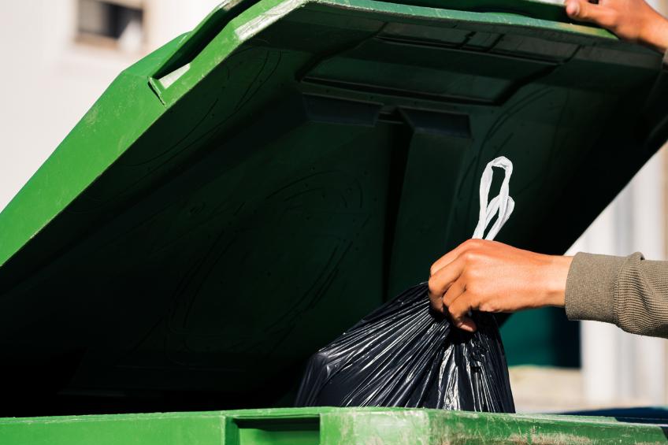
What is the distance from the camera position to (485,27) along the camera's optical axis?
7.67ft

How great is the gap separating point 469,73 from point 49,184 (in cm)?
96

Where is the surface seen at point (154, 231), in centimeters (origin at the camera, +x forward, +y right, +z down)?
(270, -40, 2)

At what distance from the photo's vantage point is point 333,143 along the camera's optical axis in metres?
2.76

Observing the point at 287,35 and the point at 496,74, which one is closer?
the point at 287,35

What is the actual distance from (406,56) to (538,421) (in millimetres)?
880

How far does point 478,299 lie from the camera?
7.08ft

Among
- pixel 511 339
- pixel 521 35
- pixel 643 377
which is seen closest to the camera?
pixel 521 35

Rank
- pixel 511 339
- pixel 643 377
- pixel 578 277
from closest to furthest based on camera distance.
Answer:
1. pixel 578 277
2. pixel 643 377
3. pixel 511 339

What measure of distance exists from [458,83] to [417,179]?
0.30m

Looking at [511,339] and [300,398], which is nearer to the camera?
[300,398]

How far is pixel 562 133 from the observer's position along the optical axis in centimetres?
307

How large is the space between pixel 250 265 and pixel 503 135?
70 centimetres

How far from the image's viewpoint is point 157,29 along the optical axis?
1222 centimetres

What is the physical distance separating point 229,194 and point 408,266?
0.62 meters

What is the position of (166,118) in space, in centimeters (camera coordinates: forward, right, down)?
(226, -31, -19)

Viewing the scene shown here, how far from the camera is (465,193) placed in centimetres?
308

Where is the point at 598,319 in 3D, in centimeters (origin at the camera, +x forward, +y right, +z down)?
(205, 45, 16)

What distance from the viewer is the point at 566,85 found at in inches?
113

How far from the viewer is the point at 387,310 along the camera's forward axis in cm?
253

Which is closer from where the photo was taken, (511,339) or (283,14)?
(283,14)

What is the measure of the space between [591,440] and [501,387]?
37 centimetres

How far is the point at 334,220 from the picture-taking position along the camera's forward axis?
2.98 metres
